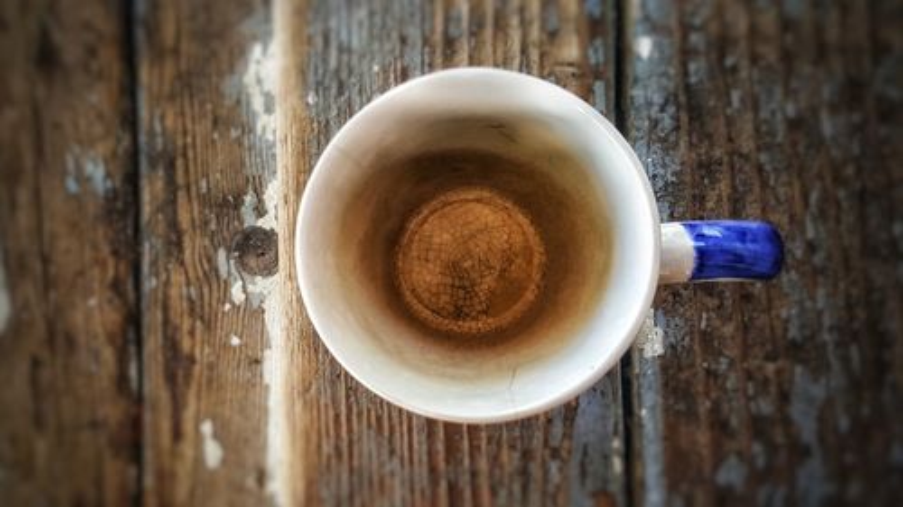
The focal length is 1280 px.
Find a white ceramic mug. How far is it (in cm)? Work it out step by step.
Position in the image: (548, 350)
Endpoints: (295, 239), (779, 257)
Span in pixels = sqrt((779 - 295)**2 + (257 - 239)**2) = 484 px
True span ~ 11.7 cm
Depth = focal length * true span / span in pixels = 1280 * 11.7 / 484 = 30.9 cm
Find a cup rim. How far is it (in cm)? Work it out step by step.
Position in the image: (502, 410)
Endpoints: (351, 118), (604, 374)
Span in pixels = sqrt((604 - 351)**2 + (374 - 118)**2) = 360 px
True span ~ 8.2 cm
Depth = focal length * true span / span in pixels = 1280 * 8.2 / 360 = 29.2 cm
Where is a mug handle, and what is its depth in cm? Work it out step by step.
Position in the image: (719, 251)
Endpoints: (661, 253), (782, 249)
Span in pixels = sqrt((782 - 661)**2 + (253 - 249)**2) = 121 px
True span ~ 2.8 cm
Depth = focal length * true span / span in pixels = 1280 * 2.8 / 121 = 29.6 cm
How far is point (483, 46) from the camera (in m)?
0.346
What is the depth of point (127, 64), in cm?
35.5
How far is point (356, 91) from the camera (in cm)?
34.6
